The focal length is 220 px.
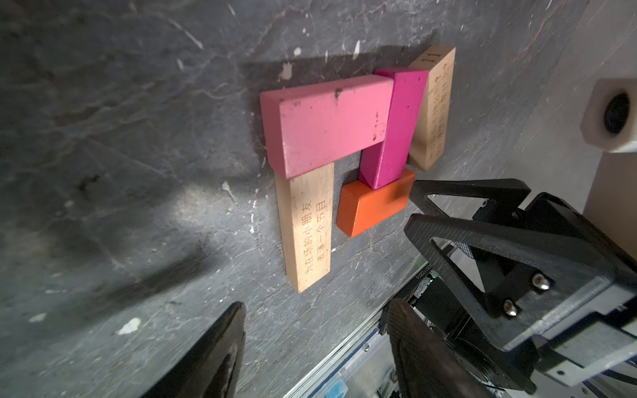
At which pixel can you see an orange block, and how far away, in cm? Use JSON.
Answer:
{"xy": [372, 203], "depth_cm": 13.7}

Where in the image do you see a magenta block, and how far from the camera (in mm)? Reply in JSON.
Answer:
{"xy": [392, 127], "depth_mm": 116}

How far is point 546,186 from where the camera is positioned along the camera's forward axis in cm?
45.5

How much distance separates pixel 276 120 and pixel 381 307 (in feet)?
1.040

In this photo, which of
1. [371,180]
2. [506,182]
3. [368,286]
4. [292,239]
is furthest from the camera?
[368,286]

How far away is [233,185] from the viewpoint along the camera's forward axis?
0.090m

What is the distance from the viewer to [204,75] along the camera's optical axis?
6.8 cm

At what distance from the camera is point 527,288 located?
0.373 feet

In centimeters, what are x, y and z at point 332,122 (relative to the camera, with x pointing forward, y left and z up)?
(8.9, -0.6, 2.5)

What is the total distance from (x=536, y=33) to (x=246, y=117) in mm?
328

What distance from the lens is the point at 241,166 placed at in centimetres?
8.9

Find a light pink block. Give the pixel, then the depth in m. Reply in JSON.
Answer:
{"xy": [327, 120], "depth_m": 0.087}

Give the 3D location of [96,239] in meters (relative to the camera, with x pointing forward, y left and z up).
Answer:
(0.069, 0.069, -0.015)

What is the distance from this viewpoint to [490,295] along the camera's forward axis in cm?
13.1

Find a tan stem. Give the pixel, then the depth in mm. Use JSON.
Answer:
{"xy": [307, 227], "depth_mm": 109}

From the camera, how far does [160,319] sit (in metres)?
0.096

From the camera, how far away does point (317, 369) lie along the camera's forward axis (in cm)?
25.9

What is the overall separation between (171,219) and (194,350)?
1.61 inches

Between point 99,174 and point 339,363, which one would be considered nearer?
point 99,174

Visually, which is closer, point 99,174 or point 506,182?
point 99,174

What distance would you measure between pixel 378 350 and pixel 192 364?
44.8 cm
